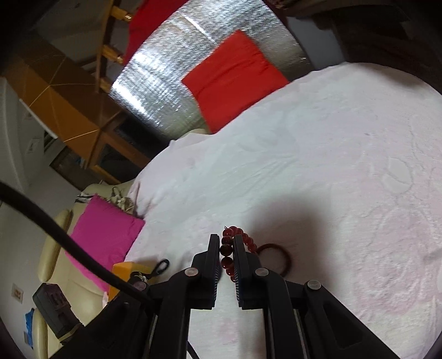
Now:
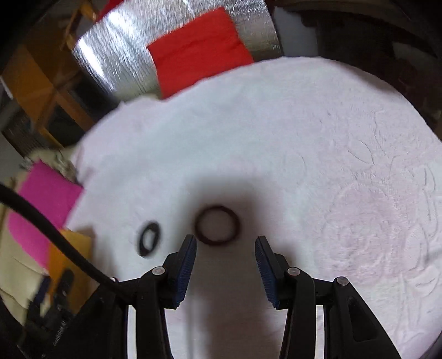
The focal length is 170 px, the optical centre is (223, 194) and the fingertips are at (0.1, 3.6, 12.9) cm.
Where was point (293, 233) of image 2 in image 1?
[336, 267]
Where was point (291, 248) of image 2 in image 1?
[334, 280]
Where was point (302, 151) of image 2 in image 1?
[345, 181]
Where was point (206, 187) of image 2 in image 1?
[259, 225]
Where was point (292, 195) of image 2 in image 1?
[337, 230]
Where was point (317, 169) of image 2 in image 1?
[360, 200]
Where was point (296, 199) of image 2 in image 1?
[340, 234]
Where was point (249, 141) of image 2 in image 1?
[296, 176]
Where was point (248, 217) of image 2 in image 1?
[297, 254]
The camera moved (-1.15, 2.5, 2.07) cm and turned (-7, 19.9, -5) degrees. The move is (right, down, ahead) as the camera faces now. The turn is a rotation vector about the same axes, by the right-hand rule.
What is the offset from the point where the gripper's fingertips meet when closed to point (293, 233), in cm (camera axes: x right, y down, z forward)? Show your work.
In image 1: (336, 267)
Lens distortion: too large to triangulate
Depth by eye ≈ 15.0 cm
Right of the camera ≈ 6.6 cm
Down from the camera ≈ 3.7 cm
Offset = (right, down, depth) − fingertips = (6.6, 3.7, 15.0) − (0.1, 3.6, 12.9) = (6.5, 0.1, 2.1) cm
Would the fingertips close on that exact spot? no
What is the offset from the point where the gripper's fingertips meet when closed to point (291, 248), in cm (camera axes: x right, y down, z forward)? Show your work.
In image 1: (334, 280)
Lens distortion: too large to triangulate
Depth by eye ≈ 14.4 cm
Right of the camera ≈ 6.3 cm
Down from the camera ≈ 5.0 cm
Offset = (right, down, depth) − fingertips = (6.3, 5.0, 14.4) − (0.1, 3.6, 12.9) = (6.2, 1.4, 1.5) cm
Would the fingertips close on that exact spot? no
